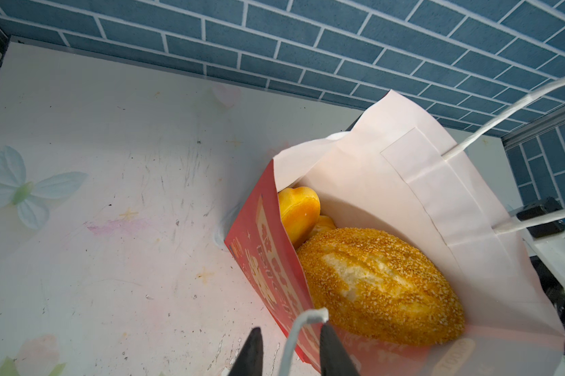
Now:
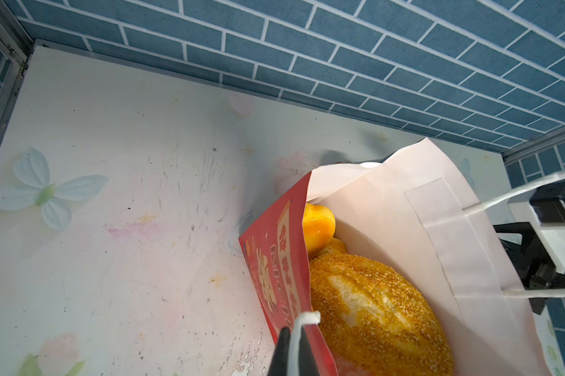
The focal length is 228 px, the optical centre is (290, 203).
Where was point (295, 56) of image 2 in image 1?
[279, 41]
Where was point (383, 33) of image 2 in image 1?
[368, 12]
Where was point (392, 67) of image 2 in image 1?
[381, 49]
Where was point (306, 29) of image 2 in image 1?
[288, 12]
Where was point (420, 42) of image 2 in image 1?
[409, 20]
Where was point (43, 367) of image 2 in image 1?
[22, 370]
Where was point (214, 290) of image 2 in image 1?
[202, 286]
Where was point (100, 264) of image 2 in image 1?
[80, 262]
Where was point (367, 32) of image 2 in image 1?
[352, 11]
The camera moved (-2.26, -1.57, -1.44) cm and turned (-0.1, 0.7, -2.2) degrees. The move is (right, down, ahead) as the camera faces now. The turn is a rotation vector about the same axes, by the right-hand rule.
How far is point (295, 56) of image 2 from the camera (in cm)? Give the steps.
Match in image 1: (279, 41)
Lens distortion: small, but non-square pixels can throw off triangulation
Estimated depth ≈ 39.5 cm
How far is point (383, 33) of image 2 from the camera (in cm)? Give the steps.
Match in image 1: (368, 12)
Lens distortion: small, but non-square pixels can throw off triangulation
Estimated depth ≈ 36.3 cm
